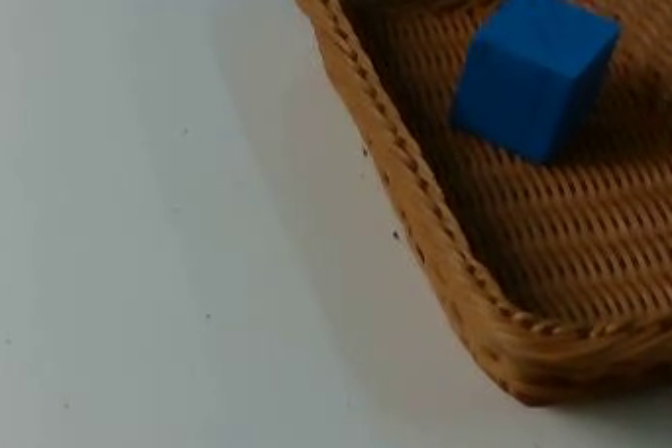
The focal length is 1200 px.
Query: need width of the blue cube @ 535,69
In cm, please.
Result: ~6.2 centimeters
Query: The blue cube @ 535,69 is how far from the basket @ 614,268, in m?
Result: ~0.094 meters
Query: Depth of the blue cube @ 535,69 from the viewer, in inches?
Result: ~21.1 inches
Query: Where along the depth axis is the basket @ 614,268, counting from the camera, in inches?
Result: ~20.7 inches
